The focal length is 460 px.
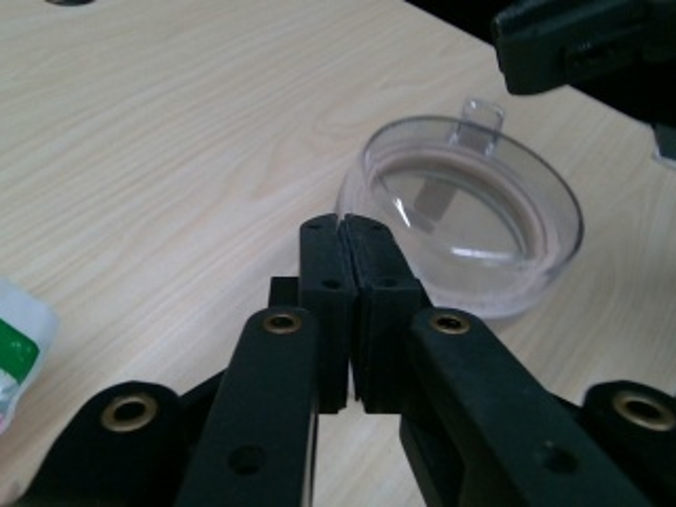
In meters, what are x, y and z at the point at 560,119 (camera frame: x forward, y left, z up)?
(0.389, -0.184, 0.111)

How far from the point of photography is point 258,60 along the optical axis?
14.32 inches

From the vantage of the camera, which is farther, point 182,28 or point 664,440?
point 182,28

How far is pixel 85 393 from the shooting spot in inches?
7.62

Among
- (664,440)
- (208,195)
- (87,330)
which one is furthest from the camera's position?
(208,195)

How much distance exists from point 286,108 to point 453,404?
12.07 inches

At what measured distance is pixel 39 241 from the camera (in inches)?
9.14

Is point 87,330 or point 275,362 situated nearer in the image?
point 275,362

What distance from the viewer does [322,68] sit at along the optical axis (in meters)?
0.372

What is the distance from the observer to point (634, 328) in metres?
0.272

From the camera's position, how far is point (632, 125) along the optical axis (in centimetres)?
40.3

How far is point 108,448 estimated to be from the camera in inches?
1.94

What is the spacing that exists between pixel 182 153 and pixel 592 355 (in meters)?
0.268

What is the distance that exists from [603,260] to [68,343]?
1.016 feet

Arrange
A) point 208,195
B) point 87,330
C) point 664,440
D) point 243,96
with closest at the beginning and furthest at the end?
point 664,440 → point 87,330 → point 208,195 → point 243,96

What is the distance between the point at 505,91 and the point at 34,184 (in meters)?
0.363

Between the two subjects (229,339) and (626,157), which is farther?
(626,157)

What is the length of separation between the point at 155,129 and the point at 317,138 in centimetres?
10.9

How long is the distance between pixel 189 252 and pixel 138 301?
0.125ft

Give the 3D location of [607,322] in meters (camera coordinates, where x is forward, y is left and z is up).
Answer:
(0.271, -0.154, -0.039)

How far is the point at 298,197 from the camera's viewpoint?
285 millimetres

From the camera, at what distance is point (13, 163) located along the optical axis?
0.850ft

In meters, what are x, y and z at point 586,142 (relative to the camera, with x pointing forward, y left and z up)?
(0.375, -0.197, 0.088)
